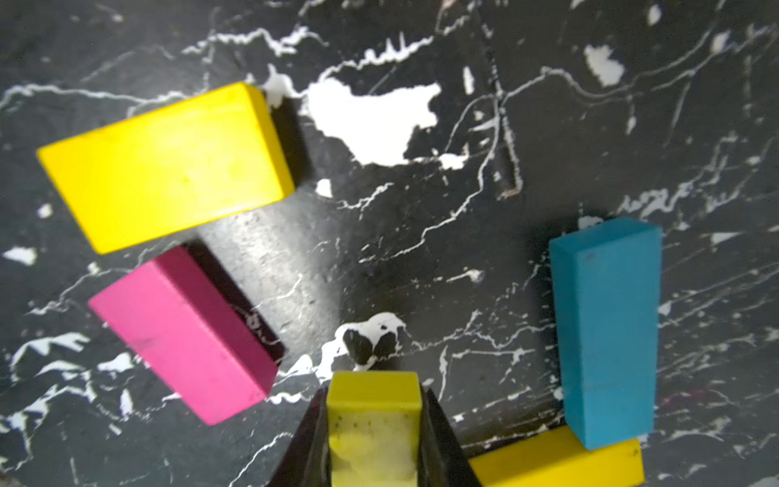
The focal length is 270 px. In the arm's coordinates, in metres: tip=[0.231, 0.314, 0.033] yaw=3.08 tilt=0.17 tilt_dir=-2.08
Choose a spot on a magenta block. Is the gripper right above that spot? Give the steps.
Magenta block: pixel (185, 332)
Where the gripper would land: (380, 402)
Error right in the picture ~ -0.066 m
Error up in the picture ~ 0.022 m
Picture right, in the arm's axes = (cos(yaw), sin(yaw)) = (cos(3.08), sin(3.08)) = (-0.998, 0.062)
Picture up, in the arm's axes = (-sin(yaw), cos(yaw)) = (-0.062, -0.998)
Move = error right * picture right + error up * picture up = -0.066 * (-0.998, 0.062) + 0.022 * (-0.062, -0.998) = (0.065, -0.026) m
New position = tip + move = (0.231, 0.314) + (0.065, -0.026) = (0.296, 0.288) m
Distance to move = sqrt(0.065**2 + (-0.026)**2) = 0.070 m
Lined up (within 0.02 m)? 0.070 >= 0.02, so no
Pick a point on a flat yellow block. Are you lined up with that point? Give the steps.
Flat yellow block: pixel (169, 164)
Where the gripper would land: (380, 402)
Error right in the picture ~ -0.059 m
Error up in the picture ~ 0.074 m
Picture right, in the arm's axes = (cos(yaw), sin(yaw)) = (cos(3.08), sin(3.08)) = (-0.998, 0.062)
Picture up, in the arm's axes = (-sin(yaw), cos(yaw)) = (-0.062, -0.998)
Move = error right * picture right + error up * picture up = -0.059 * (-0.998, 0.062) + 0.074 * (-0.062, -0.998) = (0.054, -0.078) m
New position = tip + move = (0.231, 0.314) + (0.054, -0.078) = (0.285, 0.236) m
Distance to move = sqrt(0.054**2 + (-0.078)**2) = 0.095 m
Lined up (within 0.02 m)? 0.095 >= 0.02, so no
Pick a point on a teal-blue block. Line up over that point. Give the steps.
Teal-blue block: pixel (607, 328)
Where the gripper would land: (380, 402)
Error right in the picture ~ 0.083 m
Error up in the picture ~ 0.020 m
Picture right, in the arm's axes = (cos(yaw), sin(yaw)) = (cos(3.08), sin(3.08)) = (-0.998, 0.062)
Picture up, in the arm's axes = (-sin(yaw), cos(yaw)) = (-0.062, -0.998)
Move = error right * picture right + error up * picture up = 0.083 * (-0.998, 0.062) + 0.020 * (-0.062, -0.998) = (-0.084, -0.015) m
New position = tip + move = (0.231, 0.314) + (-0.084, -0.015) = (0.147, 0.299) m
Distance to move = sqrt((-0.084)**2 + (-0.015)**2) = 0.085 m
Lined up already (within 0.02 m)? 0.085 >= 0.02, so no
